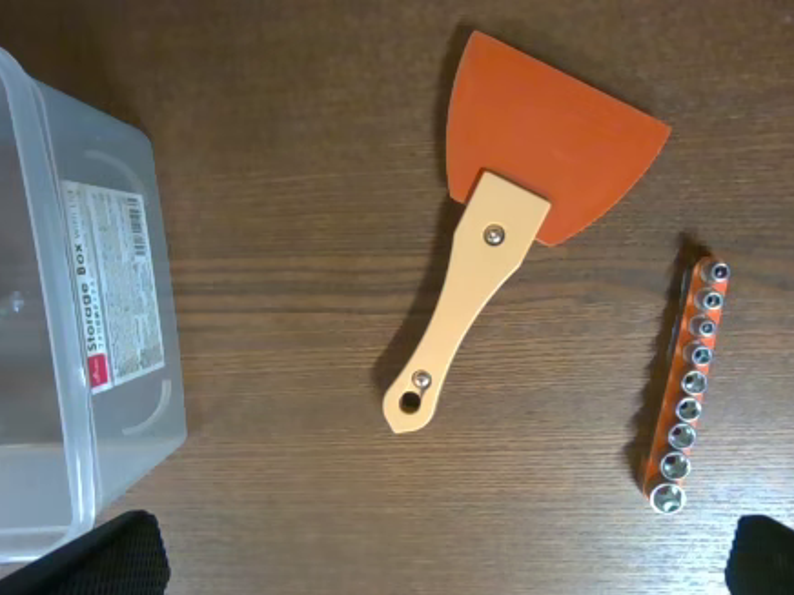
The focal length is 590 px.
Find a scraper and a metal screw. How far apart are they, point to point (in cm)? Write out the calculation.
Scraper: at (552, 146), depth ≈ 26.7 cm
Metal screw: at (492, 235), depth ≈ 27.4 cm
Offset across the image ≈ 4.7 cm
Depth offset = 27.4 - 26.7 = 0.7 cm
Straight-line distance = √(offset across the image² + depth offset²) = √(4.7² + 0.7²) = 4.8 cm
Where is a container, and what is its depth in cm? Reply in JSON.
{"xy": [22, 412], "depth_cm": 31.8}
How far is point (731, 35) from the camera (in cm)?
26.8
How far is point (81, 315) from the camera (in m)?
0.22
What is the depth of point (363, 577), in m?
0.32
